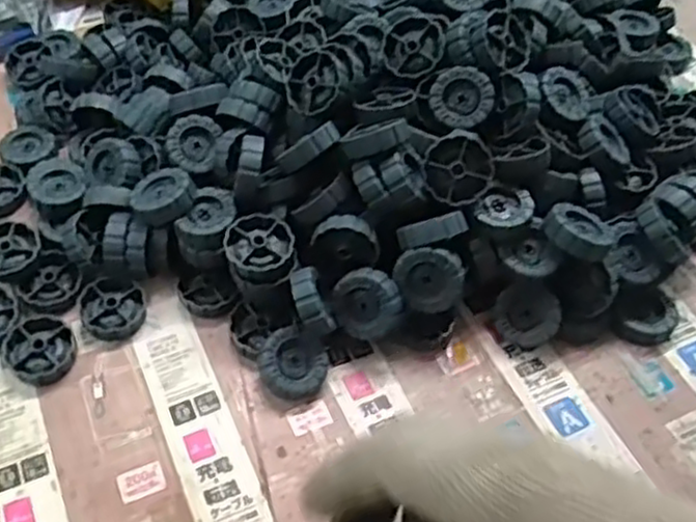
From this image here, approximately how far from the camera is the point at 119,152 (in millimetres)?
465

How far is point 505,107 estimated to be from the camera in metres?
0.462

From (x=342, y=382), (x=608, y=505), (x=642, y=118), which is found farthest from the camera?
(x=642, y=118)

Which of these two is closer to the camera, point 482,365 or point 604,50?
point 482,365

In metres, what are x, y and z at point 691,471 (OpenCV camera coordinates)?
(0.182, 0.112, 0.421)

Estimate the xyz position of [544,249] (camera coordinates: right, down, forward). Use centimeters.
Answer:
(11.3, -0.7, 44.7)

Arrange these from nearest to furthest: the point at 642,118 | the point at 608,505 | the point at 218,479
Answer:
the point at 608,505, the point at 218,479, the point at 642,118

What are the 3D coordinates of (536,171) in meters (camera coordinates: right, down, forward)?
(0.111, -0.053, 0.454)

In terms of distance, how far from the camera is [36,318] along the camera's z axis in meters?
0.431

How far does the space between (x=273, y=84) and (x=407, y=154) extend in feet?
0.326

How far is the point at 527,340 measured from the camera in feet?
1.488

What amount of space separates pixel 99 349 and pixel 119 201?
3.49 inches

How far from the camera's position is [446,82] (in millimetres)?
461

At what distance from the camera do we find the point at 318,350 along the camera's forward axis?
44.0 centimetres

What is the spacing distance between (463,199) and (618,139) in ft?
0.434

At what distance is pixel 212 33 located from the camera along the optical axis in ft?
1.765

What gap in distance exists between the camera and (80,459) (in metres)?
0.395

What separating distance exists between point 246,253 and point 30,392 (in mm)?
144

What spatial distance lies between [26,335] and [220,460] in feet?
0.443

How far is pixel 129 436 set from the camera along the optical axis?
1.328 ft

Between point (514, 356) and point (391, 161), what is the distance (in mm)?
138

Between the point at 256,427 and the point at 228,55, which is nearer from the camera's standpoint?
the point at 256,427

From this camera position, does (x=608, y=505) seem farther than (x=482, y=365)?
No
